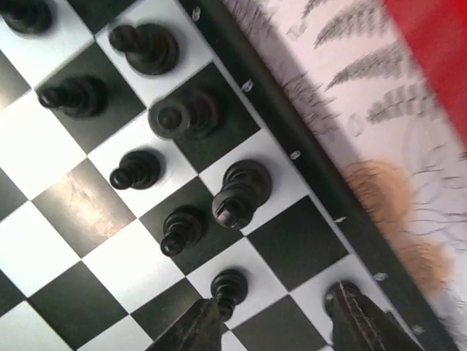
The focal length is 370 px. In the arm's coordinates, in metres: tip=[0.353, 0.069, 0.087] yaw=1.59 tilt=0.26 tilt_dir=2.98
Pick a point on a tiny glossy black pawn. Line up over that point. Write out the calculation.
Tiny glossy black pawn: pixel (230, 281)
Spot straight below the gripper: (279, 240)
Gap right in the picture ≈ -0.020 m
Gap up in the picture ≈ -0.017 m
Picture right, in the arm's axes = (cos(yaw), sin(yaw)) = (cos(1.59), sin(1.59)) = (-0.019, 1.000)
Picture up, in the arm's axes = (-sin(yaw), cos(yaw)) = (-1.000, -0.019)
Move = gap right * picture right + gap up * picture up = -0.020 * (-0.019, 1.000) + (-0.017) * (-1.000, -0.019) = (0.017, -0.020) m
Target = tip + move = (0.353, 0.069) + (0.017, -0.020) = (0.370, 0.049) m
Length of the move = sqrt(0.017^2 + (-0.020)^2) = 0.026 m
Lined up before moving (within 0.02 m)? 0.026 >= 0.02, so no
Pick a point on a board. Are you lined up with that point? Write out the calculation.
Board: pixel (49, 293)
Spot straight below the gripper: (279, 240)
Gap right in the picture ≈ -0.099 m
Gap up in the picture ≈ -0.023 m
Picture right, in the arm's axes = (cos(yaw), sin(yaw)) = (cos(1.59), sin(1.59)) = (-0.019, 1.000)
Picture up, in the arm's axes = (-sin(yaw), cos(yaw)) = (-1.000, -0.019)
Move = gap right * picture right + gap up * picture up = -0.099 * (-0.019, 1.000) + (-0.023) * (-1.000, -0.019) = (0.025, -0.099) m
Target = tip + move = (0.353, 0.069) + (0.025, -0.099) = (0.378, -0.030) m
Length of the move = sqrt(0.025^2 + (-0.099)^2) = 0.102 m
Lined up (within 0.02 m)? 0.102 >= 0.02, so no
